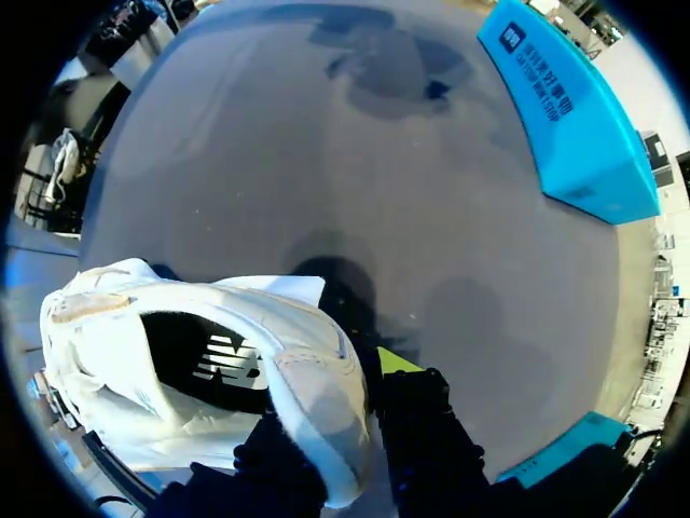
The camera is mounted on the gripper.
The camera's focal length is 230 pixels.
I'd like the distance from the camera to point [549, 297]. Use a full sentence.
Relative to the camera, point [549, 297] sits at a depth of 7.6 inches.
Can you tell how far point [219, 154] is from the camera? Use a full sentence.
The range from the camera to point [219, 154] is 6.4 inches.
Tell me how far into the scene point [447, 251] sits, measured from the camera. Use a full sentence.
From the lens, point [447, 251] is about 7.0 inches away.
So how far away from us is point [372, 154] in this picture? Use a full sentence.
The estimated depth of point [372, 154] from the camera is 6.9 inches.
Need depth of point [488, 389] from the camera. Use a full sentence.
The distance between the lens and point [488, 389] is 7.1 inches.
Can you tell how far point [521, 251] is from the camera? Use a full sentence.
The image puts point [521, 251] at a depth of 7.4 inches.
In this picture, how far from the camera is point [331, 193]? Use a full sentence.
The depth at point [331, 193] is 6.7 inches.
